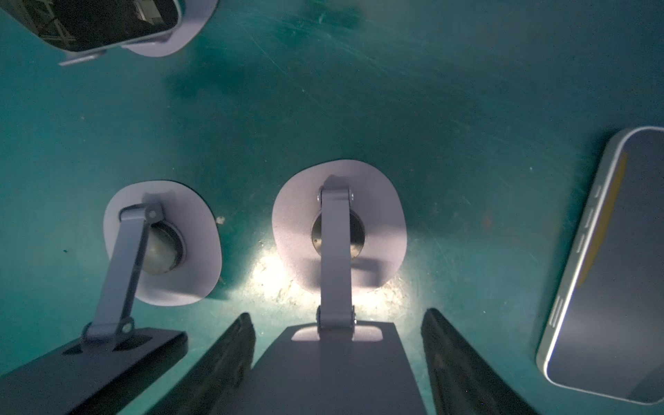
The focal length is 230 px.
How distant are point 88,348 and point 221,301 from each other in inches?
2.50

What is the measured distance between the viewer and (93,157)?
0.505 feet

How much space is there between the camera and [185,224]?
154 mm

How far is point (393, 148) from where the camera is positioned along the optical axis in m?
0.138

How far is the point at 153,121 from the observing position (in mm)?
147

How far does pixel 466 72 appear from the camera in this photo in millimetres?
129

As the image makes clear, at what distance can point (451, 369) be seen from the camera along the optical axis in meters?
0.074

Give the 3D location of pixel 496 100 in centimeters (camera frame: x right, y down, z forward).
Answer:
(9.1, -4.8, 13.0)

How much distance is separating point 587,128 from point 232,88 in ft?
0.666

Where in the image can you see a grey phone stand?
[337, 222]

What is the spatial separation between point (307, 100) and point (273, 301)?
124 millimetres

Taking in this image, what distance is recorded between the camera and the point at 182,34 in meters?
0.137

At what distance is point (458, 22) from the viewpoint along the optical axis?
4.96 inches

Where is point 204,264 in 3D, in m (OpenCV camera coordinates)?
(-0.087, 0.046, 0.157)

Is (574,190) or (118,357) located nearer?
(118,357)

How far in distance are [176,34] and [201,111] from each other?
0.043 metres
